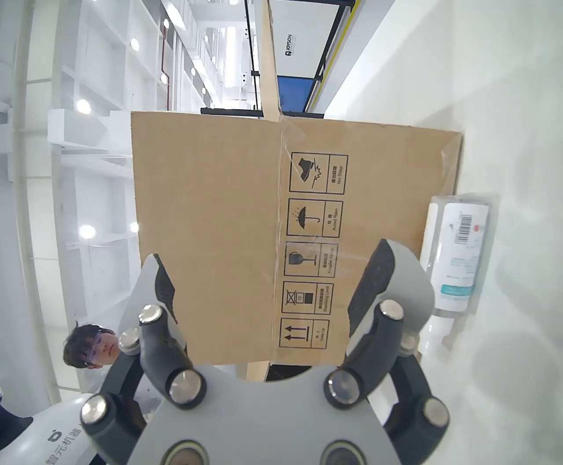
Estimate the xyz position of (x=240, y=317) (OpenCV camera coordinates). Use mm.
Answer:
(-34, 88, 222)

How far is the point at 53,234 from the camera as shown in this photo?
267.9 cm

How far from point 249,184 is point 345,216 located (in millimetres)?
94

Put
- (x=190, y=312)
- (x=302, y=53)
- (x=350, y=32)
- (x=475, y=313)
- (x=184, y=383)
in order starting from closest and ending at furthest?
(x=184, y=383) < (x=475, y=313) < (x=190, y=312) < (x=350, y=32) < (x=302, y=53)

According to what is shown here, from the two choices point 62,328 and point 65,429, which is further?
point 62,328

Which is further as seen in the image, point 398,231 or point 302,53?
point 302,53

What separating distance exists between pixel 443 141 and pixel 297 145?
134 millimetres

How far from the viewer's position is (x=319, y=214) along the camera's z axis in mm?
198

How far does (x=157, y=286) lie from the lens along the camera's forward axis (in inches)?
3.69

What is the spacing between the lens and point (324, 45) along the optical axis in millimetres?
2573

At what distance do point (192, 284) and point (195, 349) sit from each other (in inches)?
2.99

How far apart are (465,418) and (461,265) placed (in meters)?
0.128

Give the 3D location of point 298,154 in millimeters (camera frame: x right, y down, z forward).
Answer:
(22, -68, 183)

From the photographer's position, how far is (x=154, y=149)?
0.557 ft

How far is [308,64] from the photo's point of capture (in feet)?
9.606

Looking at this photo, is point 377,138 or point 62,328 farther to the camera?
point 62,328

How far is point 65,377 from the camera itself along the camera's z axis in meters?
2.873

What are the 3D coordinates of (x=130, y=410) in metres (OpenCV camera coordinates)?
(-0.046, 0.058, 0.067)

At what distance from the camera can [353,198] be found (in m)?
0.195

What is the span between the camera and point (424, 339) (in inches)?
7.00

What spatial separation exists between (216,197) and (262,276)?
0.288 feet

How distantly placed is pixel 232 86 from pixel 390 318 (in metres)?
6.141

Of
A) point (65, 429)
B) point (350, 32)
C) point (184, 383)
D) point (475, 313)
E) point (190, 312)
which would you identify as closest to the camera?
point (184, 383)
